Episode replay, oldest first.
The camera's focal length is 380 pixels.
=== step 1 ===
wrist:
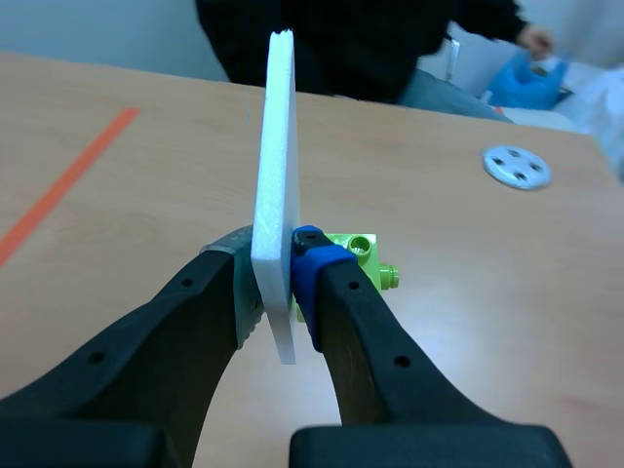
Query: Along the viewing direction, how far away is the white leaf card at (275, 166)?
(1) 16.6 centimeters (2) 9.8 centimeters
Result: 2
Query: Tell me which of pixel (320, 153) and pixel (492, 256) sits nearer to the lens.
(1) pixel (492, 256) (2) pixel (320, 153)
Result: 1
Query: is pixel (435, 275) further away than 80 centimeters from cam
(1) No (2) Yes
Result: 1
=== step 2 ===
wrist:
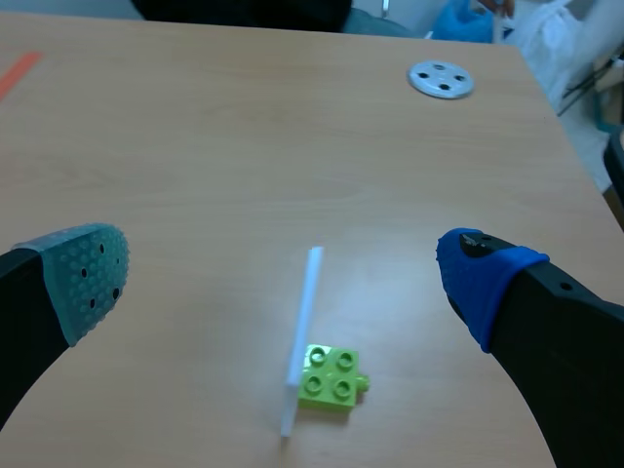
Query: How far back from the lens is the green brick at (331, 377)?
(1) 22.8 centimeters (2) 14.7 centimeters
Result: 1
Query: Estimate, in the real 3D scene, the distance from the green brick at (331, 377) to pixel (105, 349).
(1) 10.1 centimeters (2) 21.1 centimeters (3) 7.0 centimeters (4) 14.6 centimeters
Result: 4
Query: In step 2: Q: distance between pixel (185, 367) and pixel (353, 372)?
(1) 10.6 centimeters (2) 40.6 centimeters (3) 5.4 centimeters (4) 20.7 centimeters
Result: 1
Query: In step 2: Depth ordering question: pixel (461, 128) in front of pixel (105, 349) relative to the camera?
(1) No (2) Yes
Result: 1
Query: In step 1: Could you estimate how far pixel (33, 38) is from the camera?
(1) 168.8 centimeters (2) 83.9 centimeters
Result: 2
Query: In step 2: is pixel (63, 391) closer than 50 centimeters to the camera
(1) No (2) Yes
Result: 2
